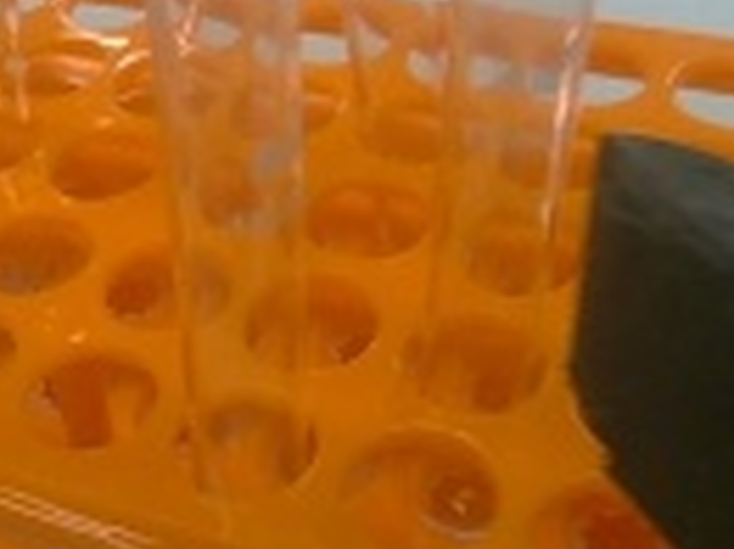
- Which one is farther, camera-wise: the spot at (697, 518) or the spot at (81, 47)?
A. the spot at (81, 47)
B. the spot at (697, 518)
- A.
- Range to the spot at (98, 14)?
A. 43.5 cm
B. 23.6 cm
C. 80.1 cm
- B.
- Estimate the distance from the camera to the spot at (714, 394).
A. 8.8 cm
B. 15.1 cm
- A.
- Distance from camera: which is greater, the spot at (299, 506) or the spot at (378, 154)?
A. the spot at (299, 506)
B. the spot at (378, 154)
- B.
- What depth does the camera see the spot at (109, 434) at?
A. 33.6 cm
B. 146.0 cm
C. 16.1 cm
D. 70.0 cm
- C.
